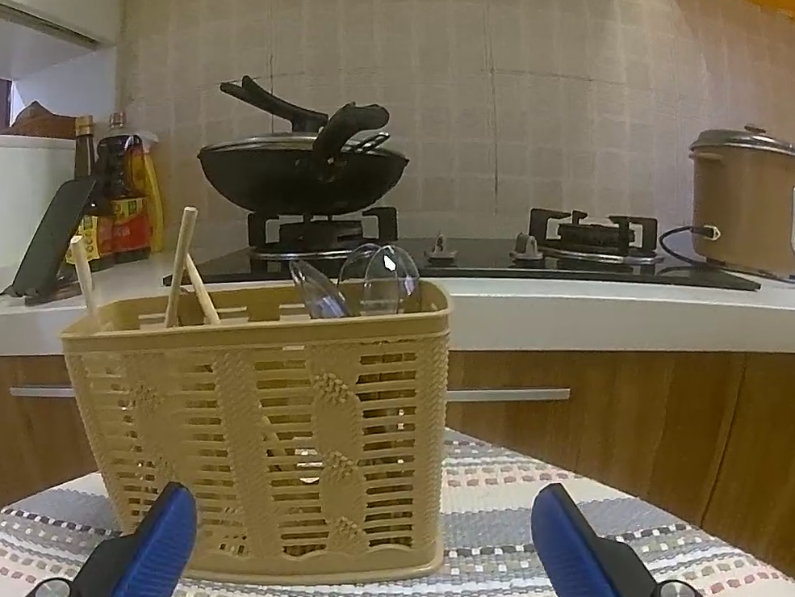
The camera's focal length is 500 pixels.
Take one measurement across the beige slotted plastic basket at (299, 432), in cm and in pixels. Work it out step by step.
Actual size ~ 16.3 cm
Edges: (255, 285), (257, 582)
Size in the image = sqrt((257 - 255)**2 + (582 - 285)**2) = 297 px
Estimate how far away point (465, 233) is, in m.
0.968
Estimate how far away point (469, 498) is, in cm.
31.5
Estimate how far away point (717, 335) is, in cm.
40.5
